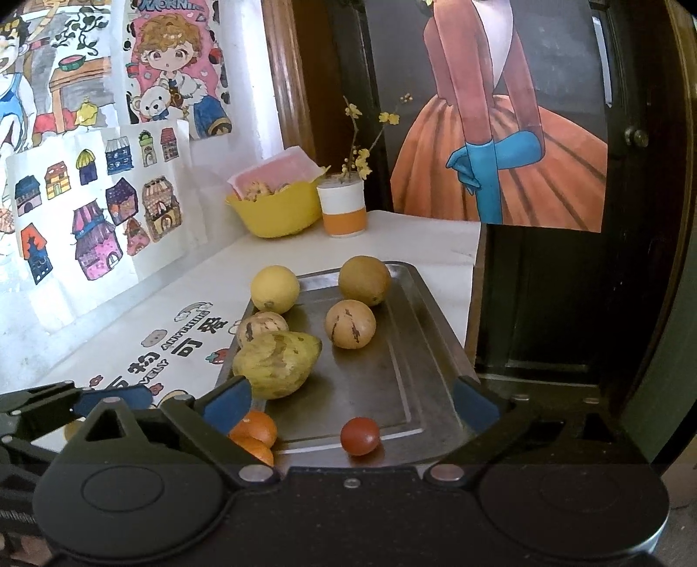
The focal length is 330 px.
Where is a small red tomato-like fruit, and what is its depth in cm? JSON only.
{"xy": [360, 435], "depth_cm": 18.3}
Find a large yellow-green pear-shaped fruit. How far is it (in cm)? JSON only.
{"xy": [277, 364], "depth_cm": 22.4}
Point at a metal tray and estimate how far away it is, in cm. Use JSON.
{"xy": [418, 314], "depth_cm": 31.4}
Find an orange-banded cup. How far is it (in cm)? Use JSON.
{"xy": [344, 207], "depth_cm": 54.0}
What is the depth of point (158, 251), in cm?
47.4
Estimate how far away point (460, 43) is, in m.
0.570
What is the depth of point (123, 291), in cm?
41.4
